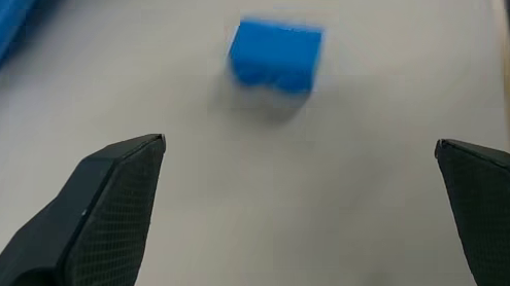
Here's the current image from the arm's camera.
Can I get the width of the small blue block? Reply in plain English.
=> The real width of the small blue block is roughly 3.4 cm.
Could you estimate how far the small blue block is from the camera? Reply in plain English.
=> Measured from the camera, the small blue block is 15.1 cm away.
